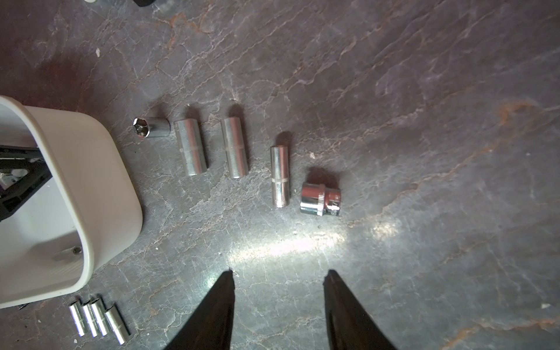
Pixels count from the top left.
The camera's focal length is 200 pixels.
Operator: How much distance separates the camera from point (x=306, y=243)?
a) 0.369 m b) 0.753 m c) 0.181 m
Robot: c) 0.181 m
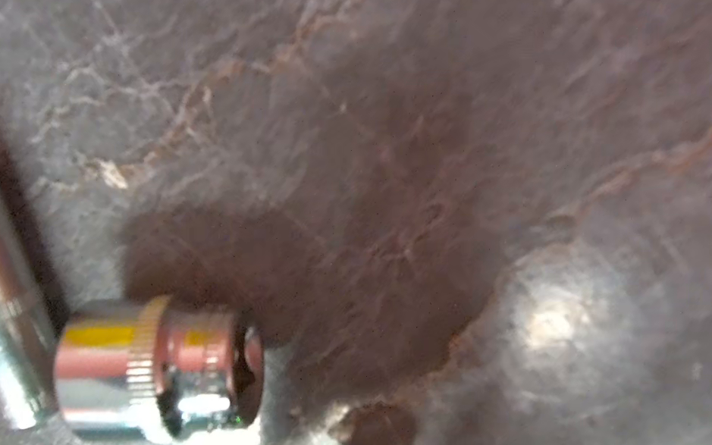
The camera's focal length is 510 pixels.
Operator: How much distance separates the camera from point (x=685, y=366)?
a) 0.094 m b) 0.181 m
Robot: a) 0.094 m
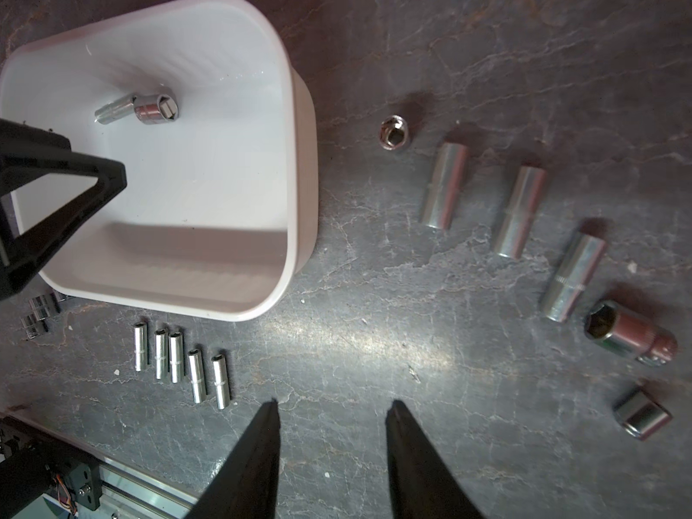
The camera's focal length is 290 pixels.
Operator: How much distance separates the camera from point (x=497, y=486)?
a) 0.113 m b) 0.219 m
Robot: b) 0.219 m
